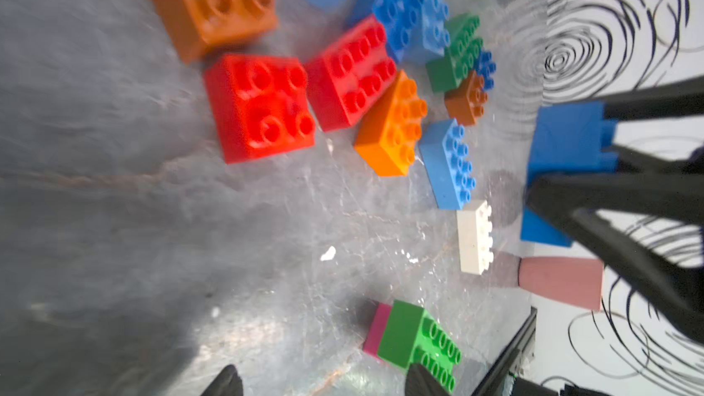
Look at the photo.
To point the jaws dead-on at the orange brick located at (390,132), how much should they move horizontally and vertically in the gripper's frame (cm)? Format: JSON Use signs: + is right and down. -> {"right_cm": 3.7, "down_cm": -5.7}
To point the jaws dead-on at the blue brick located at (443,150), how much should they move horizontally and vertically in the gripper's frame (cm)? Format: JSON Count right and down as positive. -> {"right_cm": 9.1, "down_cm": -3.4}
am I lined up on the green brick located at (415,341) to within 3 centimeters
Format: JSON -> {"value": false}
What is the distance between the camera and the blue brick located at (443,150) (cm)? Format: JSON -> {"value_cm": 20.9}
